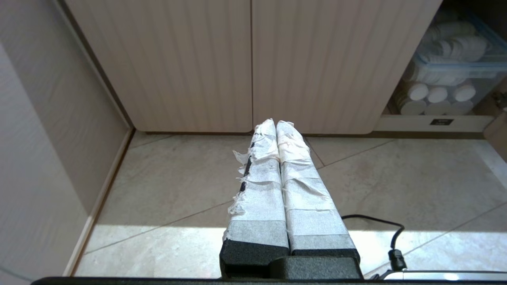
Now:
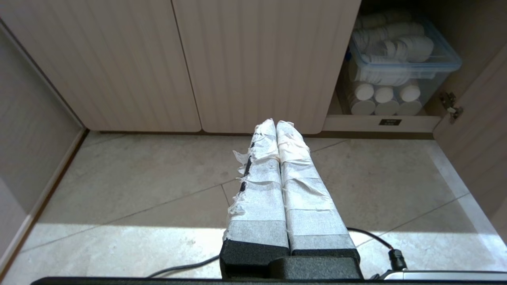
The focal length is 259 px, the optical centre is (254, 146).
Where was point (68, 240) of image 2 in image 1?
[130, 242]
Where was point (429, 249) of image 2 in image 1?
[494, 250]
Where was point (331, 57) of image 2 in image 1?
[398, 58]
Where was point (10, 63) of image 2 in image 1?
[76, 64]
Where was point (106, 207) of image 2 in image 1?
[164, 208]
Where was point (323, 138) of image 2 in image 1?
[370, 138]
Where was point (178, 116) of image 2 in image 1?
[231, 117]
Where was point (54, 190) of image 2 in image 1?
[108, 192]
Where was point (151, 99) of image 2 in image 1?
[208, 100]
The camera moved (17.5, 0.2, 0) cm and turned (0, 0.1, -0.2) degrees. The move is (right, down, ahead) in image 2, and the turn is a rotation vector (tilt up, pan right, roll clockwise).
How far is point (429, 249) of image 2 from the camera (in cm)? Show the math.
In image 1: (494, 250)
Lens distortion: small
With the camera's turn undone = (494, 250) rotated by (0, -0.1, 0.2) degrees = (493, 251)
Shift in x = 493 - 429 = 64 px
Pixels from centre = 493 - 254 = 239 px
Depth = (focal length * move right - pixels from centre * move ahead) / shift = (259 * 17.5 - 239 * 0) / 64 = (4532.5 - 0) / 64 = 4532.5 / 64 = 70.8 cm
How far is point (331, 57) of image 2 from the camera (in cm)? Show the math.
In image 1: (398, 58)
Lens distortion: small
With the camera's turn undone = (398, 58) rotated by (0, -0.1, 0.2) degrees = (398, 59)
Shift in x = 398 - 331 = 67 px
Pixels from centre = 398 - 254 = 144 px
Depth = (focal length * move right - pixels from centre * move ahead) / shift = (259 * 17.5 - 144 * 0) / 67 = (4532.5 - 0) / 67 = 4532.5 / 67 = 67.6 cm
